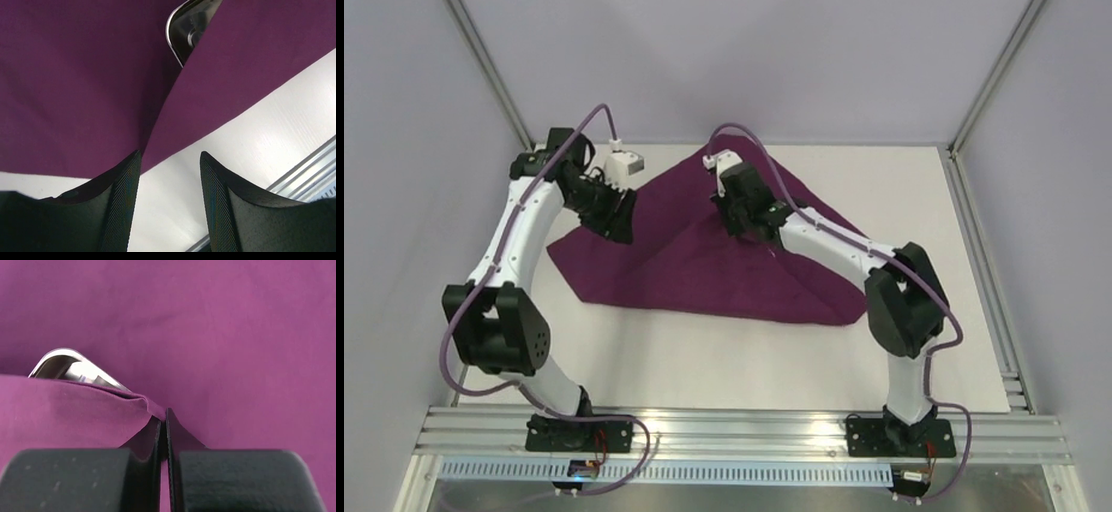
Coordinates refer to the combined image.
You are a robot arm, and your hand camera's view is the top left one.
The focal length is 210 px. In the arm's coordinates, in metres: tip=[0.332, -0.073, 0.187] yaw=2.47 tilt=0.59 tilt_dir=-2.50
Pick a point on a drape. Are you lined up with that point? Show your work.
Drape: pixel (79, 79)
Going straight down, the gripper lands at: (152, 108)
Gap right in the image ≈ -0.099 m
Gap up in the image ≈ 0.045 m
Image right, in the arm's axes = (cos(yaw), sin(yaw)) = (cos(2.47), sin(2.47)) = (-0.783, 0.622)
Image up, in the arm's axes = (-sin(yaw), cos(yaw)) = (-0.622, -0.783)
Move = gap right × image right + gap up × image up = -0.099 × (-0.783, 0.622) + 0.045 × (-0.622, -0.783) = (0.050, -0.097) m
Target = tip + move = (0.332, -0.073) + (0.050, -0.097) = (0.382, -0.170) m
Distance to move = √(0.050² + (-0.097)²) = 0.109 m
Lined up (within 0.02 m)? 0.109 ≥ 0.02, so no
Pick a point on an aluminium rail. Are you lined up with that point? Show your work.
Aluminium rail: pixel (309, 168)
Going straight down, the gripper lands at: (152, 108)
Gap right in the image ≈ 0.319 m
Gap up in the image ≈ -0.133 m
Image right, in the arm's axes = (cos(yaw), sin(yaw)) = (cos(2.47), sin(2.47)) = (-0.783, 0.622)
Image up, in the arm's axes = (-sin(yaw), cos(yaw)) = (-0.622, -0.783)
Move = gap right × image right + gap up × image up = 0.319 × (-0.783, 0.622) + (-0.133) × (-0.622, -0.783) = (-0.167, 0.303) m
Target = tip + move = (0.332, -0.073) + (-0.167, 0.303) = (0.165, 0.230) m
Distance to move = √((-0.167)² + 0.303²) = 0.346 m
Lined up (within 0.02 m)? 0.346 ≥ 0.02, so no
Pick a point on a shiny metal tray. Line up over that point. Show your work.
Shiny metal tray: pixel (184, 31)
Going straight down, the gripper lands at: (152, 108)
Gap right in the image ≈ 0.040 m
Gap up in the image ≈ 0.105 m
Image right, in the arm's axes = (cos(yaw), sin(yaw)) = (cos(2.47), sin(2.47)) = (-0.783, 0.622)
Image up, in the arm's axes = (-sin(yaw), cos(yaw)) = (-0.622, -0.783)
Move = gap right × image right + gap up × image up = 0.040 × (-0.783, 0.622) + 0.105 × (-0.622, -0.783) = (-0.097, -0.057) m
Target = tip + move = (0.332, -0.073) + (-0.097, -0.057) = (0.235, -0.130) m
Distance to move = √((-0.097)² + (-0.057)²) = 0.113 m
Lined up before the move (within 0.02 m)? 0.113 ≥ 0.02, so no
